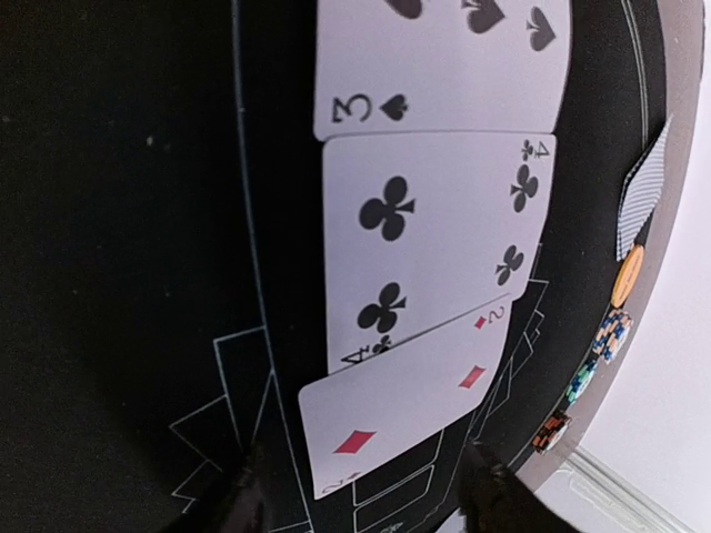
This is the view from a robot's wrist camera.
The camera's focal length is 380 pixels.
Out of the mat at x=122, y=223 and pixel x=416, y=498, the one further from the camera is pixel x=416, y=498.
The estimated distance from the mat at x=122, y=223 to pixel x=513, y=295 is 12.6 centimeters.
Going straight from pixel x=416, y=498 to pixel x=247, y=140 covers 19.1 centimeters.
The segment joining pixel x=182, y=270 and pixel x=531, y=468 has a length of 41.5 centimeters.
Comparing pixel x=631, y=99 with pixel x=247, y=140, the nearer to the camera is pixel x=247, y=140.
